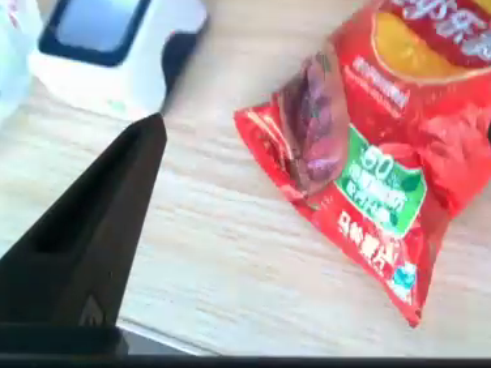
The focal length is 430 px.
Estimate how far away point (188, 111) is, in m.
0.34
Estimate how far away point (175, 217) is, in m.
0.32
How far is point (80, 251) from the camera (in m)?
0.08
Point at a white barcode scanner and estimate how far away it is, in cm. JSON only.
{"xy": [124, 26], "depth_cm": 30.4}
